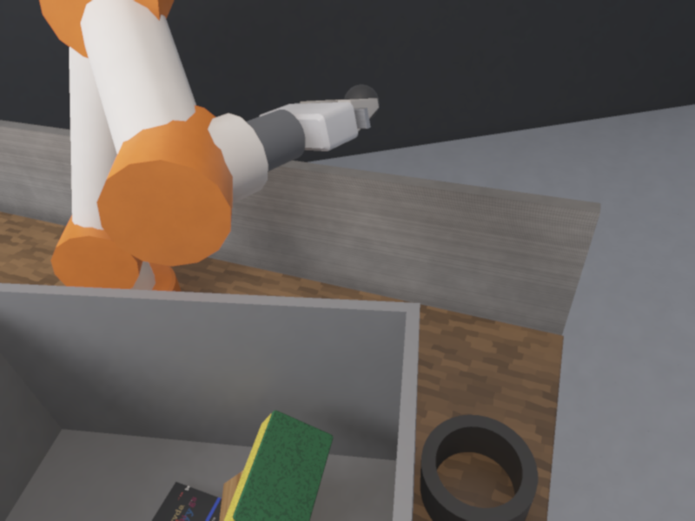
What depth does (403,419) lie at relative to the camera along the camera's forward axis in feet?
0.98

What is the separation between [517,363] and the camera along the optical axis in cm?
58.9

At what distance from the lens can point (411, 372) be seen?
323mm

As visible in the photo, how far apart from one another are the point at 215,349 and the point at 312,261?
419mm

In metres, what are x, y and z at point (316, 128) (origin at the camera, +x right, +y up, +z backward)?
(-0.029, 0.124, -0.469)

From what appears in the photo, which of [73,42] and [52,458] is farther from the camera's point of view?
[52,458]

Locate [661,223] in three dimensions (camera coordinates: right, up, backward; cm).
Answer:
(136.8, 16.1, -218.7)

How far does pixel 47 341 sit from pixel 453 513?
0.39 m

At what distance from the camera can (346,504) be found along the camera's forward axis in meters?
0.48

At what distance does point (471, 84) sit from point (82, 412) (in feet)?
8.55

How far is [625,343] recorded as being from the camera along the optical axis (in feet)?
5.62

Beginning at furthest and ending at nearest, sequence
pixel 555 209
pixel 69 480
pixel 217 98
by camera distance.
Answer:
pixel 217 98
pixel 555 209
pixel 69 480

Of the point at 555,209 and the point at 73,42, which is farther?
the point at 555,209

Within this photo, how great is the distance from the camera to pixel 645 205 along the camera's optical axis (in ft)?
7.53

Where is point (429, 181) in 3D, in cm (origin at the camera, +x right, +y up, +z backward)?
(10.9, 10.5, -67.0)

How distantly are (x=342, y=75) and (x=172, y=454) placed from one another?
2.32 m

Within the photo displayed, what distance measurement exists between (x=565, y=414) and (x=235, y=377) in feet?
4.49

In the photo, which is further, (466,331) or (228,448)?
(466,331)

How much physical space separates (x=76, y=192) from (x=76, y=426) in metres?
0.26

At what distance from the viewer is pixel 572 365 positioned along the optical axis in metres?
1.66

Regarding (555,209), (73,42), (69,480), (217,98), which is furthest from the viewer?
(217,98)

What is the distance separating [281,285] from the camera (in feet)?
2.36

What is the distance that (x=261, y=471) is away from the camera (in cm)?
38.5
